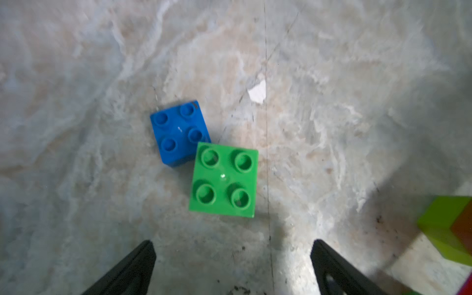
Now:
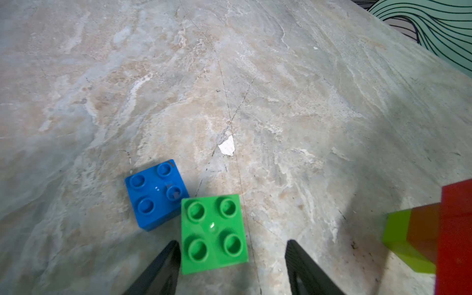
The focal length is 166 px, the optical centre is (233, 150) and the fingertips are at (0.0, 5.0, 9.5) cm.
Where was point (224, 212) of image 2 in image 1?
[239, 166]
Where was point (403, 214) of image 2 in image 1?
[456, 201]
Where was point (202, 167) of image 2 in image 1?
[228, 112]
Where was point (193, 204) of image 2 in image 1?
[207, 150]
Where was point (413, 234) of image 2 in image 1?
[461, 224]
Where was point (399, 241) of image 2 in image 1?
[438, 227]
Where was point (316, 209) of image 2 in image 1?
[346, 176]
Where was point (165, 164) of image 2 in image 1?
[189, 105]
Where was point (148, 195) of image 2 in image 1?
[170, 134]
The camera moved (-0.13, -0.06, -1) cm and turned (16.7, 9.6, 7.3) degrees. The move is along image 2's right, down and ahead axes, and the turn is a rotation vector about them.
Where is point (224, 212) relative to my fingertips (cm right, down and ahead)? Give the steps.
Match in image 1: (239, 166)
Lens distortion: small
Without the rotation = (239, 166) rotated by (-16.7, -9.6, -7.3) degrees = (216, 219)
Shift in x = 216 - 224 = -8 px, too small to triangulate
Estimated depth ≈ 8.9 cm
Right of the camera ≈ -0.4 cm
Down from the camera ≈ 3.1 cm
From the fingertips = (right, down, depth) - fingertips = (-0.4, 3.1, 8.9) - (0.0, 5.0, 9.5) = (-0.4, -1.9, -0.6) cm
Would the fingertips close on that exact spot? no
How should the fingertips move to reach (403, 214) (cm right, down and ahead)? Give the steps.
Match in image 1: (456, 201)
Lens distortion: small, but non-square pixels can throw off triangulation
Estimated depth ≈ 14.5 cm
Right of the camera ≈ 15.0 cm
Down from the camera ≈ 5.3 cm
From the fingertips = (right, down, depth) - fingertips = (15.0, 5.3, 14.5) - (0.0, 5.0, 9.5) = (15.0, 0.3, 5.0) cm
Would the fingertips close on that exact spot? no
